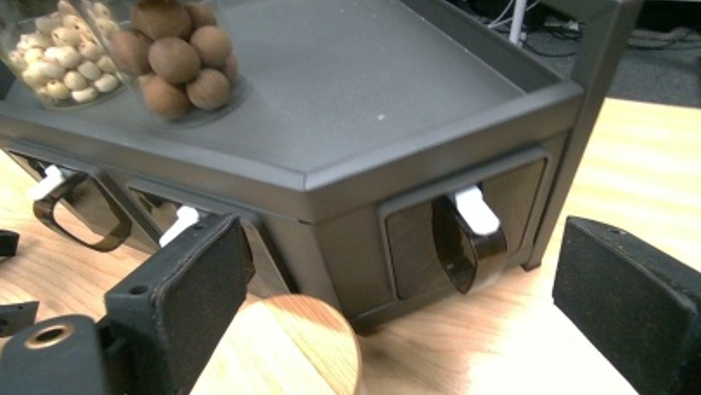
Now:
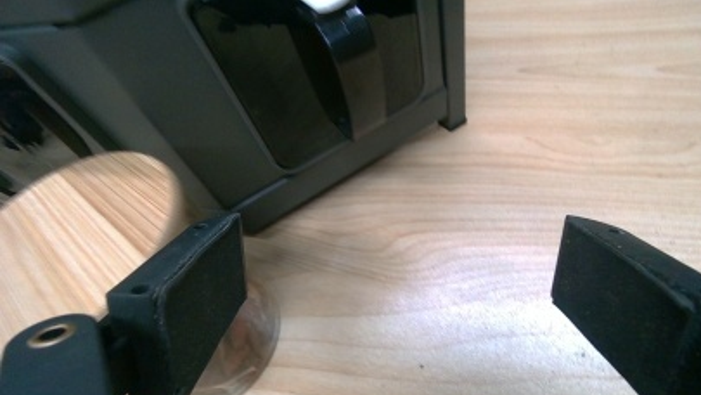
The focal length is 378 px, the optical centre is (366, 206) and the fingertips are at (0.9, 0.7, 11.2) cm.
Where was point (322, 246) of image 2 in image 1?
[411, 356]
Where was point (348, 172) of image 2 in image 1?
[441, 296]
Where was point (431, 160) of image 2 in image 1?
[508, 295]
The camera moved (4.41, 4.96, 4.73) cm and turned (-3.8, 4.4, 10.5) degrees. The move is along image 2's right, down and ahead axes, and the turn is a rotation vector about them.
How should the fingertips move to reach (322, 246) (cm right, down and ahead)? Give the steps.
Same point in image 1: (411, 356)
Lens distortion: small
Without the rotation = (411, 356) rotated by (3.8, -4.4, -10.5) degrees = (405, 319)
Parallax in x = 405 - 322 = 83 px
Pixels from centre = 405 - 366 = 39 px
Depth = (focal length * move right - pixels from centre * move ahead) / parallax = (378 * 4.41 - 39 * 4.73) / 83 = (1666.98 - 184.47) / 83 = 1482.51 / 83 = 17.9 cm
Right of the camera = (x - centre x) * depth / focal length = (322 - 366) * 17.9 / 378 = -2.1 cm
Down from the camera = (y - centre y) * depth / focal length = (246 - 206) * 17.9 / 378 = 1.9 cm
Offset = (right, down, depth) - fingertips = (-2.1, 1.9, 17.9) - (0.9, 0.7, 11.2) = (-3.0, 1.2, 6.7) cm
Is that point where the fingertips would close? no
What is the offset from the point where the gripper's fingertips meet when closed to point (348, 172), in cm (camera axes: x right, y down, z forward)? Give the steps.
Same point in image 1: (441, 296)
Lens distortion: small
Without the rotation = (441, 296) rotated by (3.8, -4.4, -10.5) degrees = (423, 257)
Parallax in y = 257 - 172 = 85 px
Pixels from centre = 257 - 206 = 51 px
Depth = (focal length * move down - pixels from centre * move ahead) / parallax = (378 * 4.96 - 51 * 4.73) / 85 = (1874.88 - 241.23) / 85 = 1633.65 / 85 = 19.2 cm
Right of the camera = (x - centre x) * depth / focal length = (348 - 366) * 19.2 / 378 = -0.9 cm
Down from the camera = (y - centre y) * depth / focal length = (172 - 206) * 19.2 / 378 = -1.7 cm
Offset = (right, down, depth) - fingertips = (-0.9, -1.7, 19.2) - (0.9, 0.7, 11.2) = (-1.8, -2.4, 8.0) cm
Is that point where the fingertips would close? no
